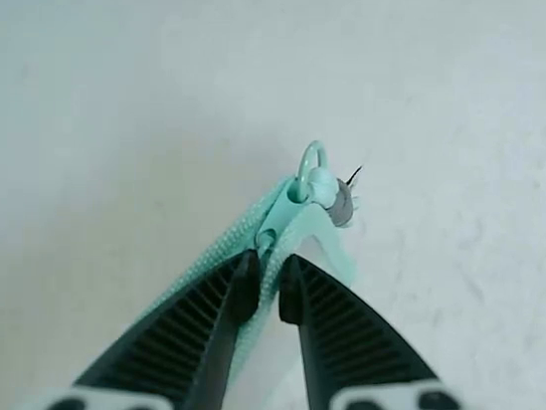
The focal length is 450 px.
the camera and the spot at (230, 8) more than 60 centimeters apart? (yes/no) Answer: No.
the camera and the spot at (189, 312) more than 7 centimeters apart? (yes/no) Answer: Yes.
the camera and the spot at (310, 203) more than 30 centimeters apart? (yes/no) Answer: No.
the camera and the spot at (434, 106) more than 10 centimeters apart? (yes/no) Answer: Yes.
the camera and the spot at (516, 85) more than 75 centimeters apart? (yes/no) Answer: No.
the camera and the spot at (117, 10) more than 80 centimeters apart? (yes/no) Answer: No.
